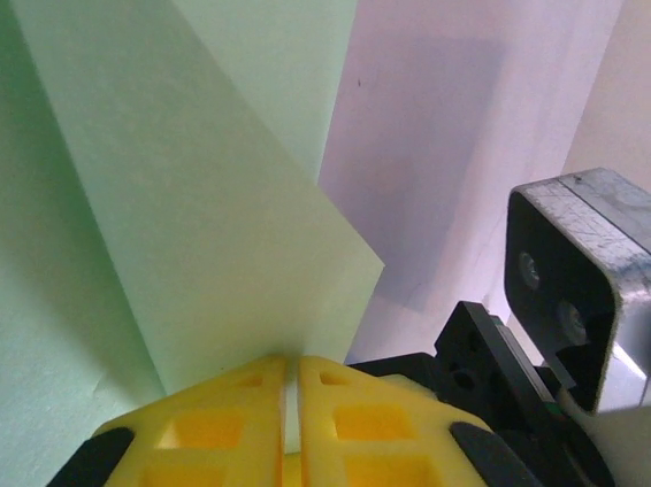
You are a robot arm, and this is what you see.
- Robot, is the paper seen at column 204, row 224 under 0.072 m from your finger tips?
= Yes
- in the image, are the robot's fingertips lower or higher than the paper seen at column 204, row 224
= Lower
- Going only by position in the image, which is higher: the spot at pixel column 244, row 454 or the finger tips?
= The finger tips
